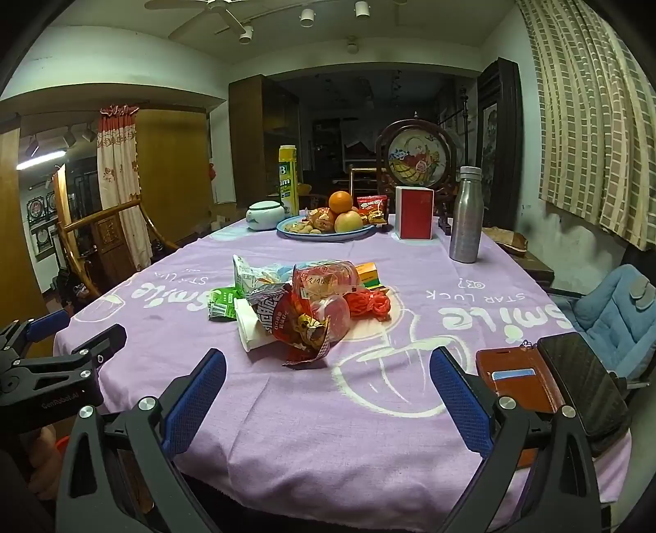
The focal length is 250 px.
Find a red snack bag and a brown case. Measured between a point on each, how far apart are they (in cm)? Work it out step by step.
Red snack bag: pixel (372, 206), depth: about 74.8 cm
Brown case: pixel (531, 393), depth: about 16.8 cm
Difference across the image: about 34.3 cm
Depth difference = 74.8 - 16.8 = 58.0 cm
Distance = sqrt(difference across the image^2 + depth difference^2) = sqrt(34.3^2 + 58.0^2) = 67.4 cm
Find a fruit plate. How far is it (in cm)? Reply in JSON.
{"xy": [349, 235], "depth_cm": 67.7}
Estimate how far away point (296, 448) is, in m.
0.169
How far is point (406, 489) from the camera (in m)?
0.128
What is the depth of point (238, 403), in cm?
21.4
